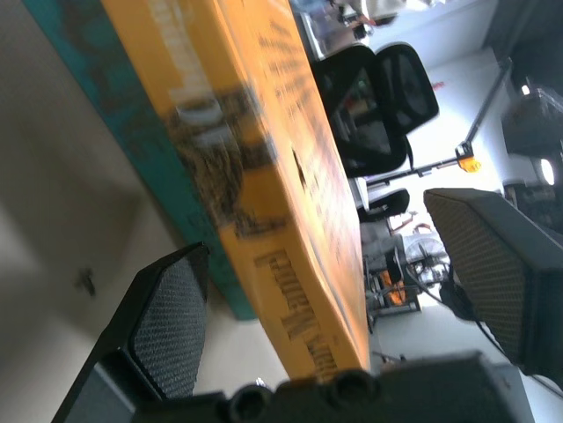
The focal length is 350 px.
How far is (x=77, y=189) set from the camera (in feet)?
0.351

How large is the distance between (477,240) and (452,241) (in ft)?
0.050

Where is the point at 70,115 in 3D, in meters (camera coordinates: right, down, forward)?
(-0.066, -0.031, 0.107)

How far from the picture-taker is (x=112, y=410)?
6.2cm

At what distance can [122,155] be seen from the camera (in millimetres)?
127

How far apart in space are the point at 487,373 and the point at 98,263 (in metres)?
0.107

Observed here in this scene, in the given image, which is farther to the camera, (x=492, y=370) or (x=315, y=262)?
(x=315, y=262)

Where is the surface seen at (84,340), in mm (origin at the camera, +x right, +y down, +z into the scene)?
(-59, 38, 102)

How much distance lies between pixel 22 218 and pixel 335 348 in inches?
3.76

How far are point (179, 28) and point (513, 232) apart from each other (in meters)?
0.078

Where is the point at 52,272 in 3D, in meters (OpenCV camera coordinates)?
(-0.064, 0.017, 0.095)

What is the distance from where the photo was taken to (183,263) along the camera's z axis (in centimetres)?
9.0

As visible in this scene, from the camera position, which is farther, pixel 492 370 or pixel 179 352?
pixel 179 352

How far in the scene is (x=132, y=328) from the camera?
6.7cm

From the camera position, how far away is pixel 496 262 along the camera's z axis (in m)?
0.070

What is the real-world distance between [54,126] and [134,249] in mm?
48

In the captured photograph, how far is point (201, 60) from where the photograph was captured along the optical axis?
71 mm

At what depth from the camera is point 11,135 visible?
0.293 ft

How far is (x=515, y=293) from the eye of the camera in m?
0.065
